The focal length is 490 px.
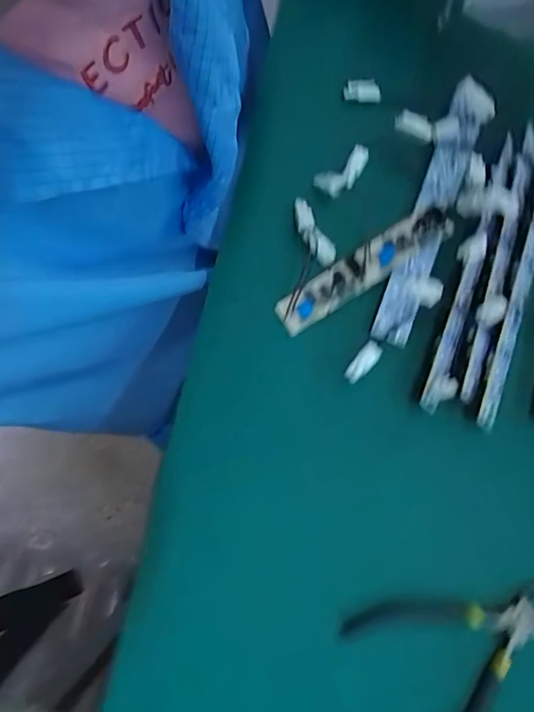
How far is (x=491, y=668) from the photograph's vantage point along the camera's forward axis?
0.300m

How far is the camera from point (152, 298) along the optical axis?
359 millimetres

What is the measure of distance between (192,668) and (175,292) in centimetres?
34.1

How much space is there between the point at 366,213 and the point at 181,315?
0.164m

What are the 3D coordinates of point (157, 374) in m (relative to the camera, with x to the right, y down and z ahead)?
(-0.100, 0.017, 0.451)

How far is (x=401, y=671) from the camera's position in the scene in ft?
1.163

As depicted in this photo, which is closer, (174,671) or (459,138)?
(459,138)

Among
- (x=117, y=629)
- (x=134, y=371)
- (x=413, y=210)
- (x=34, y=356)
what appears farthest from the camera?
(x=117, y=629)

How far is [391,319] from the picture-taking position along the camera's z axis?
33.5cm

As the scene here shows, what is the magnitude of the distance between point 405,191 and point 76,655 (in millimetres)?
722

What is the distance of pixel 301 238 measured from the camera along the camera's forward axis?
0.342 m

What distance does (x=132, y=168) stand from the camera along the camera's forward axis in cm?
24.3

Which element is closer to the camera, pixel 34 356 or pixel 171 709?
pixel 34 356

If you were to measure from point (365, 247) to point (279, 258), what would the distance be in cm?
8.8

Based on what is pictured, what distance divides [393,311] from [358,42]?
21.9cm

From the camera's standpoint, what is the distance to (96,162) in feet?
0.742

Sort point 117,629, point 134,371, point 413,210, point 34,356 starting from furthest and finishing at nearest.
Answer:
point 117,629 > point 134,371 > point 413,210 > point 34,356

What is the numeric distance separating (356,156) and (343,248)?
72 mm

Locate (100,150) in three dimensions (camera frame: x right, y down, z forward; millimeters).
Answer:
(-77, -95, 228)

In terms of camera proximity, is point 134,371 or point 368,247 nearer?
point 368,247

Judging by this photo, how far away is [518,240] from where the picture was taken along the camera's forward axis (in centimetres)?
33.7

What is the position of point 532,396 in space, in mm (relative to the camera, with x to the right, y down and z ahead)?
(176, 27, 326)

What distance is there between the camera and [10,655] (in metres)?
0.338
